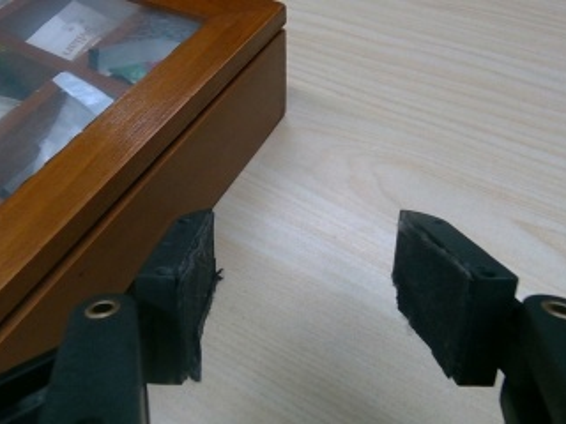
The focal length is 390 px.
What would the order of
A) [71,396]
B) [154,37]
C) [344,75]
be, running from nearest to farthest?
[71,396] < [154,37] < [344,75]

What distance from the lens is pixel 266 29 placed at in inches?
6.30

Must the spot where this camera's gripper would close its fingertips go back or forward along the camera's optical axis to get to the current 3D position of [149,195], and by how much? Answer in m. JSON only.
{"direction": "forward", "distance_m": 0.022}

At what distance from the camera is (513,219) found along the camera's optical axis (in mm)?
178

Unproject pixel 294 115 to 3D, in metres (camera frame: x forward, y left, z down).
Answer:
(0.216, -0.006, -0.054)

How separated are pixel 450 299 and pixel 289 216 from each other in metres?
0.111

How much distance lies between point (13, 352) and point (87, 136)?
0.069 meters

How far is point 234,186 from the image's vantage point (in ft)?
0.625

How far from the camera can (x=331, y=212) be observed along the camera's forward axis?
182 mm

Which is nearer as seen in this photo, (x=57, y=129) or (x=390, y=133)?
(x=57, y=129)

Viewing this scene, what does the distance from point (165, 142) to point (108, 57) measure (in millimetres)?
65

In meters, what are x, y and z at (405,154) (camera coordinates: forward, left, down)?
(0.200, -0.063, -0.030)

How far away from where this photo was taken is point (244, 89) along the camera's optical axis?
0.539 feet

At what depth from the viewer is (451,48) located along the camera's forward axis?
245 millimetres

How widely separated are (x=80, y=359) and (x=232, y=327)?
0.340ft

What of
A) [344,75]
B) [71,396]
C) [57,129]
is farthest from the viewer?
[344,75]

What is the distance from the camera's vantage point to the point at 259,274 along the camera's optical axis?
166 millimetres

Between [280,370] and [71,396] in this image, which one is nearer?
[71,396]

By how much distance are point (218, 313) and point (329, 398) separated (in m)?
0.054

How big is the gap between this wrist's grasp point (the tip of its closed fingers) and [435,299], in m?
0.043

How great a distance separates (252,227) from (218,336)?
0.051 meters

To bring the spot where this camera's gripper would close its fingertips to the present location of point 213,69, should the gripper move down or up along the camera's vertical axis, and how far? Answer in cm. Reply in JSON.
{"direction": "up", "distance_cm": 6.0}

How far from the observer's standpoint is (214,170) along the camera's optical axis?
0.169 m

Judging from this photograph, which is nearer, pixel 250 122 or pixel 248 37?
pixel 248 37

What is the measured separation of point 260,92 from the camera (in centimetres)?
17.8

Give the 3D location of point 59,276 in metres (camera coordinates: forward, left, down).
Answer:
(0.111, 0.066, 0.019)

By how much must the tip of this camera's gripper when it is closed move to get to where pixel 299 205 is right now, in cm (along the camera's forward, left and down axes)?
(7.2, -0.2, -0.9)
